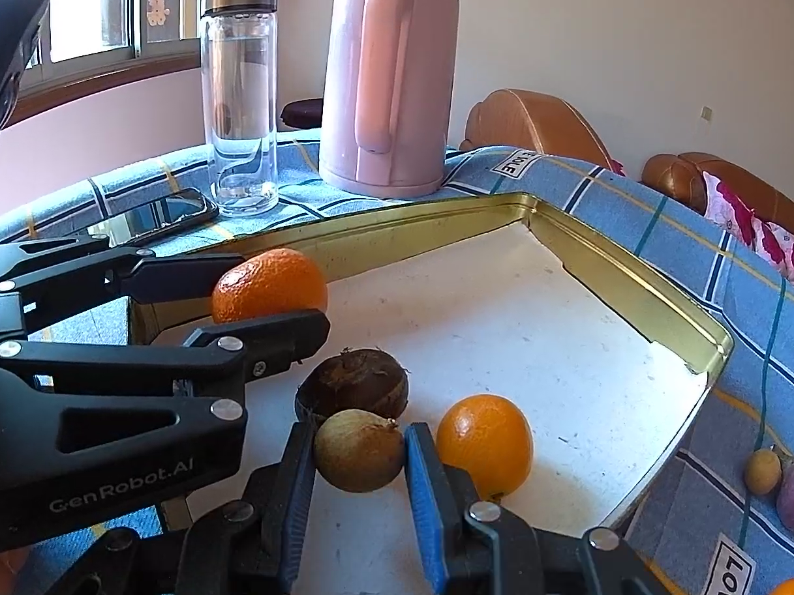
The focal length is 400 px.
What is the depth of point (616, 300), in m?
0.236
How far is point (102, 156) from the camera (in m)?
1.106
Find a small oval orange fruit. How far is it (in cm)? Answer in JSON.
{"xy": [483, 436], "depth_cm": 13.0}
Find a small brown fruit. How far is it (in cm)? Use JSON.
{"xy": [360, 451], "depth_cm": 10.4}
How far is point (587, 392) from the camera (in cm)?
18.7
